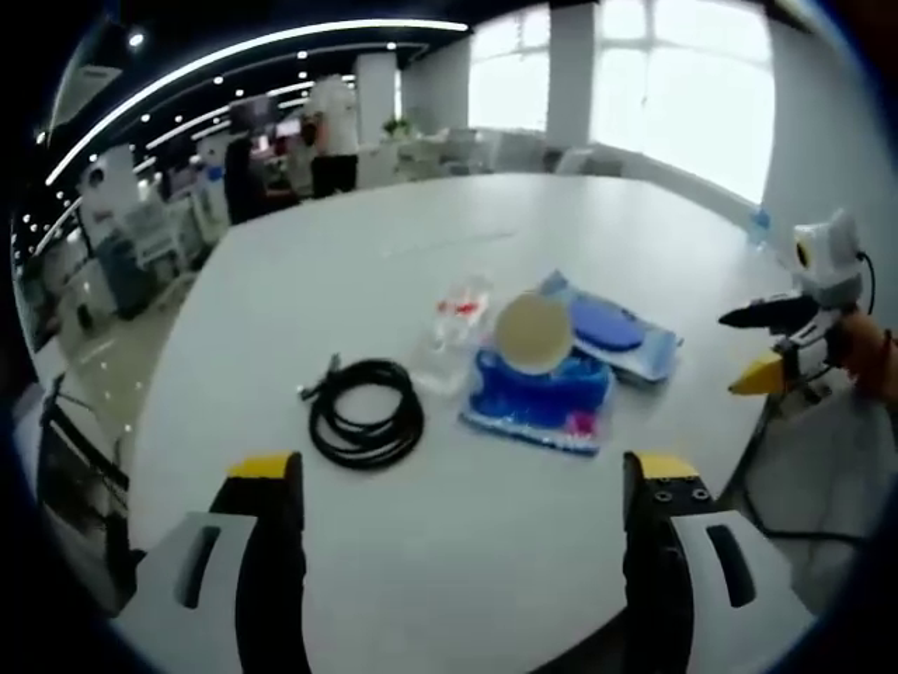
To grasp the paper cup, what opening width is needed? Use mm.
71 mm
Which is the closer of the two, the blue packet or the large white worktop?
the large white worktop
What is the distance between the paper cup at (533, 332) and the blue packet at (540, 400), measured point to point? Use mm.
63 mm
